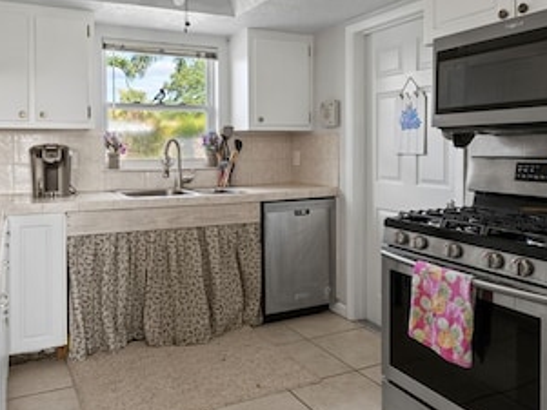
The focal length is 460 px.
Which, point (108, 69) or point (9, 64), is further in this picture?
point (108, 69)

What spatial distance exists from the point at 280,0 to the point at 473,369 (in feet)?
7.26

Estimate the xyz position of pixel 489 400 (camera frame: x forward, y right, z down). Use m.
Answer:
(1.85, 0.75, 0.68)

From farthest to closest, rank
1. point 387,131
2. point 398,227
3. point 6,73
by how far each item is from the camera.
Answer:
point 387,131
point 6,73
point 398,227

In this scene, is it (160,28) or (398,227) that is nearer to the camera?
(398,227)

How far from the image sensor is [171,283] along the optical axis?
298 centimetres

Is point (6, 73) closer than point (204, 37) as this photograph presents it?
Yes

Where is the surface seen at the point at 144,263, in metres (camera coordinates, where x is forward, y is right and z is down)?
(2.90, -0.84, 0.37)

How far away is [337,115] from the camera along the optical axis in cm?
352

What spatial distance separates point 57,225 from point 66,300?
454mm

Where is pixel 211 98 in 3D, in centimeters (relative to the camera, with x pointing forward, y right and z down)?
(376, -54, -91)

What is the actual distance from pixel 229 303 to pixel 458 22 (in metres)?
2.18

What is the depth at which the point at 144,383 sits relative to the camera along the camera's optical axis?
2502 millimetres

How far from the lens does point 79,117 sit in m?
2.93

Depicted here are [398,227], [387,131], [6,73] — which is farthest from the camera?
[387,131]

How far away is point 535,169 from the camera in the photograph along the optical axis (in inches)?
85.9

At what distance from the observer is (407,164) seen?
10.3 feet

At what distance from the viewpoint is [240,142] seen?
3791mm

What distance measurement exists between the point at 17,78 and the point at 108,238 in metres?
1.20

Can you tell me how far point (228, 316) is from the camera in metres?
3.21

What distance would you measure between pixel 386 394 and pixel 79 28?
2799 mm

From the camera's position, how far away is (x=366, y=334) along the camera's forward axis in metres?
3.33

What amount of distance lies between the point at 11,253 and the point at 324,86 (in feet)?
8.41
